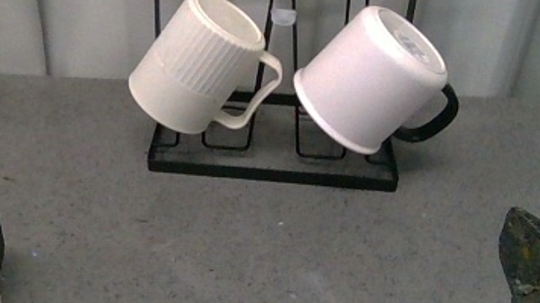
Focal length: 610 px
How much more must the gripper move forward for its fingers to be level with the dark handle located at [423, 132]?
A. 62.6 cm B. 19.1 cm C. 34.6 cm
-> C
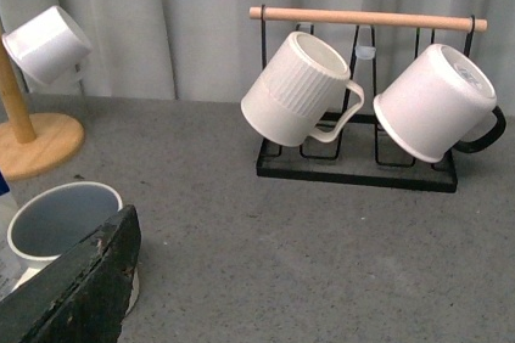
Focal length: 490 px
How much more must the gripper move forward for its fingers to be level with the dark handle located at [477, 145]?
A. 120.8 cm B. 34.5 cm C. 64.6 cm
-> B
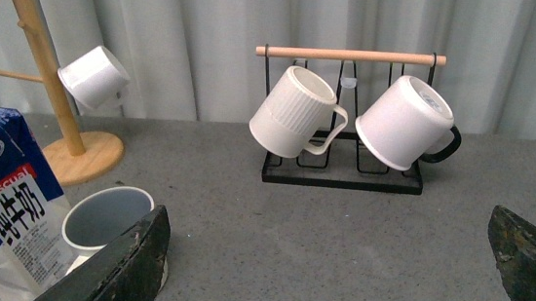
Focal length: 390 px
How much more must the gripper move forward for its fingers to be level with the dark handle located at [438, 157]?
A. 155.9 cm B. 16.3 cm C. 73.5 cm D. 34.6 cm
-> D
